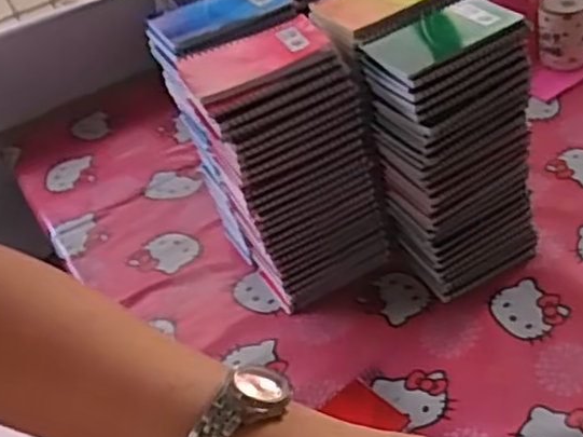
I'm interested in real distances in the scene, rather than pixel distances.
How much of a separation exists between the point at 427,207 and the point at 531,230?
0.529ft

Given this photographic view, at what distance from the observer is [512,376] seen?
70.5 centimetres

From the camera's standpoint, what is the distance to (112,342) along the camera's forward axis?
34.1 centimetres

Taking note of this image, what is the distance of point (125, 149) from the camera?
116.1 centimetres

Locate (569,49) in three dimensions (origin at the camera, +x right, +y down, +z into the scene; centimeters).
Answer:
(42.2, -25.7, 107.3)

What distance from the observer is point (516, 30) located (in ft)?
2.158

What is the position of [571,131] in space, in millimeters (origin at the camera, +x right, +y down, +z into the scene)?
(389, -122, 975)

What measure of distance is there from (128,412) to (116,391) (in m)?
0.011

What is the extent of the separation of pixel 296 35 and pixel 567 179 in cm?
41.5

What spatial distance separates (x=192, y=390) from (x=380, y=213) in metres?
0.538

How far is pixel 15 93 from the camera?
1329 millimetres

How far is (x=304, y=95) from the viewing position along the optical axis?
2.290ft

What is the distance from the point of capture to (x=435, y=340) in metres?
0.764

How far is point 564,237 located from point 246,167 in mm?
385

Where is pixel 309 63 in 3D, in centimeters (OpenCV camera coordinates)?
(2.1, -13.9, 68.8)

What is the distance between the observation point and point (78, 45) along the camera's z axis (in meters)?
1.318

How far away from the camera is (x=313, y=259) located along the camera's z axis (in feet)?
2.672

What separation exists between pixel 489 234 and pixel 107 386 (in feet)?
1.763
